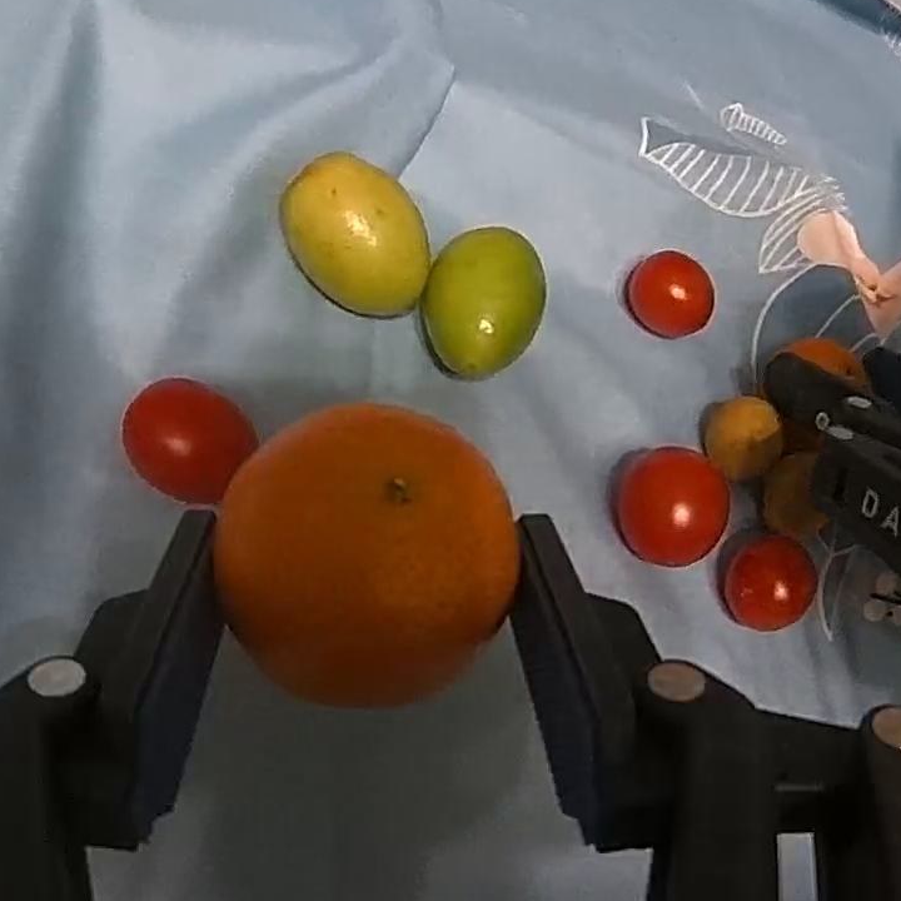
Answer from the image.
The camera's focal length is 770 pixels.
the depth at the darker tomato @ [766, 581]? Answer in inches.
7.1 in
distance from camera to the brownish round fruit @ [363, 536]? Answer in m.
0.094 m
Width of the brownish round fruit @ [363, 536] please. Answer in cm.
4.2 cm
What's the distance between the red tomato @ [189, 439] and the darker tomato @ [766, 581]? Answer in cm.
15.2 cm
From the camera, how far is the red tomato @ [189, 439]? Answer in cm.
15.3 cm
